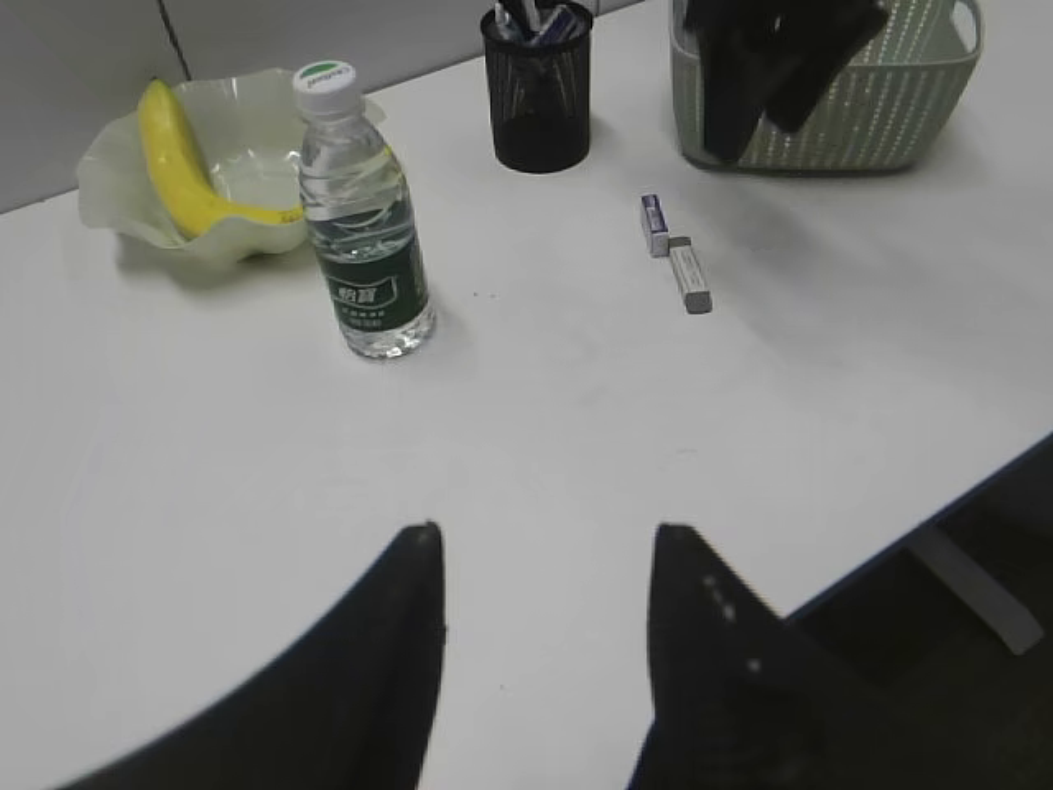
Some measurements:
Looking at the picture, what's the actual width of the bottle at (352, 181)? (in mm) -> The bottle at (352, 181): about 55 mm.
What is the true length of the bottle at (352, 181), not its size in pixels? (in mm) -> close to 171 mm
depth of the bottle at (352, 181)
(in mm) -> It's 407 mm away.
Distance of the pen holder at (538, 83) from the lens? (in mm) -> I'd estimate 573 mm.
